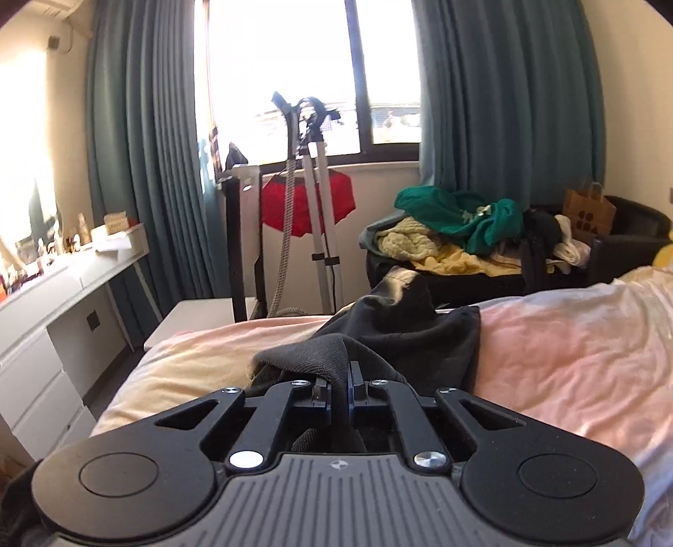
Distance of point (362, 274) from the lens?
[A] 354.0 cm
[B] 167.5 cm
[B]
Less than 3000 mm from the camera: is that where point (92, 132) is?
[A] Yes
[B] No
[A]
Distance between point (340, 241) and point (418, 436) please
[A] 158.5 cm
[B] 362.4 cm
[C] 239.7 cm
[A]
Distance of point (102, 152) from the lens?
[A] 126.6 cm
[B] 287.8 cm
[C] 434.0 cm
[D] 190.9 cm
[A]
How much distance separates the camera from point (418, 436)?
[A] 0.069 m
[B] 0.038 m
[A]
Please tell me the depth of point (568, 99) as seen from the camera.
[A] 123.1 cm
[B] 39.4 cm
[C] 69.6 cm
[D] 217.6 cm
[A]
